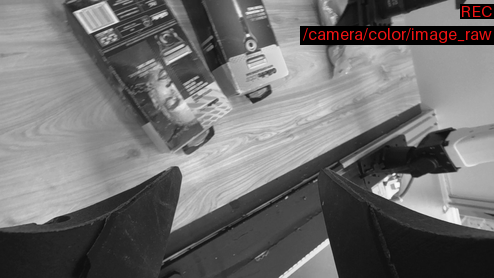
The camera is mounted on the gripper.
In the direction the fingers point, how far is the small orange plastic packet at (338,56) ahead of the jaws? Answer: Looks like 376 mm.
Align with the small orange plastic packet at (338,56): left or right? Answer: I'm going with right.
